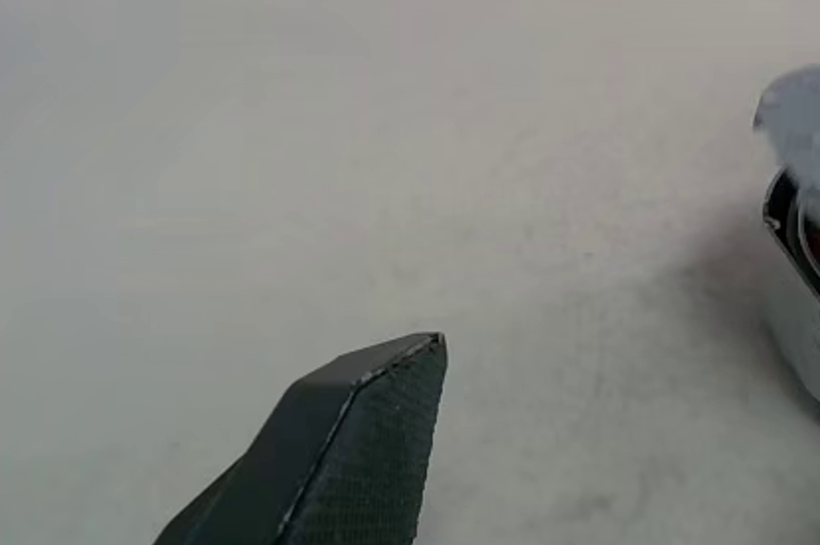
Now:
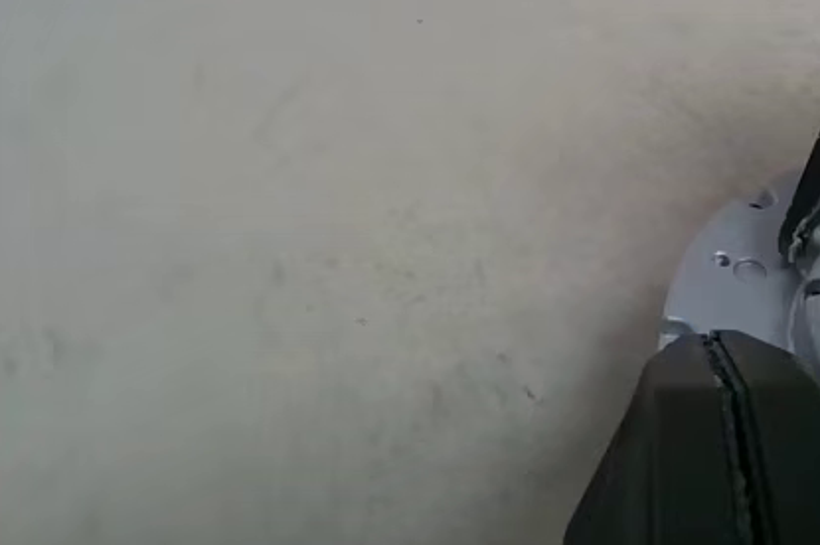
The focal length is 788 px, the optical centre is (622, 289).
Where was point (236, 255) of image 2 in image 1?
[501, 228]
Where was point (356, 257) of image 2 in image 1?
[582, 225]
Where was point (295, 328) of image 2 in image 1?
[544, 266]
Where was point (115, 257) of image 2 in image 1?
[423, 232]
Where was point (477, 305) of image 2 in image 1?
[670, 249]
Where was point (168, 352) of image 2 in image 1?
[462, 280]
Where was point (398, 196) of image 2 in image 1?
[609, 190]
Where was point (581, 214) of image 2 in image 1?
[745, 194]
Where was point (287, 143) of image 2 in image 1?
[529, 164]
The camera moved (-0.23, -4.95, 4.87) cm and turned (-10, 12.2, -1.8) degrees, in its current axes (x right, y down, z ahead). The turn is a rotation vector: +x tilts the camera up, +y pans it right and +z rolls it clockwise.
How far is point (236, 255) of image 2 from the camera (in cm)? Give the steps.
Same point in image 1: (501, 228)
Lens distortion: small
With the camera's turn undone = (501, 228) rotated by (10, -12.2, 1.8) degrees = (318, 71)
Disparity in y = 71 - 255 = -184 px
Pixels from centre = 71 - 289 = -218 px
Depth = (focal length × move down - pixels from centre × move ahead) / disparity = (788 × (-4.95) - (-218) × 4.87) / (-184) = (-3900.6 - (-1061.66)) / (-184) = -2838.94 / (-184) = 15.4 cm
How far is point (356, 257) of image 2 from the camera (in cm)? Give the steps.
Same point in image 1: (582, 225)
Lens distortion: small
With the camera's turn undone = (582, 225) rotated by (10, -12.2, 1.8) degrees = (409, 74)
Disparity in y = 74 - 257 = -183 px
Pixels from centre = 74 - 289 = -215 px
Depth = (focal length × move down - pixels from centre × move ahead) / disparity = (788 × (-4.95) - (-215) × 4.87) / (-183) = (-3900.6 - (-1047.05)) / (-183) = -2853.55 / (-183) = 15.6 cm
